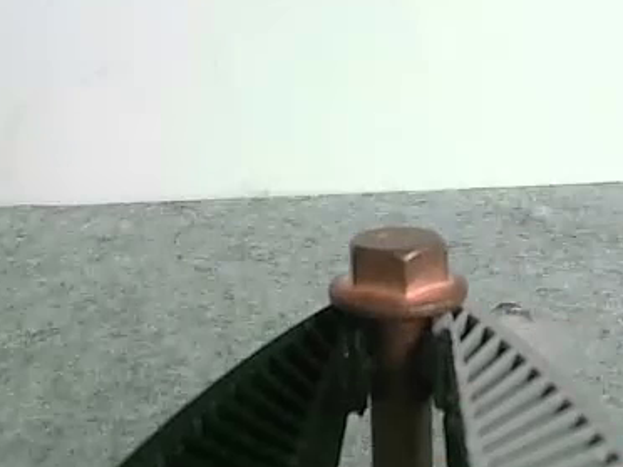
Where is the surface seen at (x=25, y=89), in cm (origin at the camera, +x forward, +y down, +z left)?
(42.1, -7.7, 15.1)

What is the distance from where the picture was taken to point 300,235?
1.332 feet

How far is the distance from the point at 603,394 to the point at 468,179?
0.197 m

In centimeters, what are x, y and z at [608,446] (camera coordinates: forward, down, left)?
(8.9, 2.6, -3.5)

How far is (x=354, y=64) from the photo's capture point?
425 millimetres

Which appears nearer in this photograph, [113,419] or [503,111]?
[113,419]

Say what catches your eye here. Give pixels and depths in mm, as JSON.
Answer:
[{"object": "copper-coloured hex-head bolt", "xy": [397, 295], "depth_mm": 120}]

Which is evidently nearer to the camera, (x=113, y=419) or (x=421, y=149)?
(x=113, y=419)

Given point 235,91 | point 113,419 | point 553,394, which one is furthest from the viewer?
point 235,91

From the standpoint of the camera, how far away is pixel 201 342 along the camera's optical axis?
323 mm

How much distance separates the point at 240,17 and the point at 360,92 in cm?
7.9

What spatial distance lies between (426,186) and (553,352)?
0.170 meters

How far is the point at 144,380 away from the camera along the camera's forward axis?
11.89 inches

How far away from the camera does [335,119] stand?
0.440 metres

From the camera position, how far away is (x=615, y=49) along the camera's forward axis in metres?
0.430

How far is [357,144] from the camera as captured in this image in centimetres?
44.7

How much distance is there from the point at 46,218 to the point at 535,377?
0.367 m

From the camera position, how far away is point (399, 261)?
0.388ft
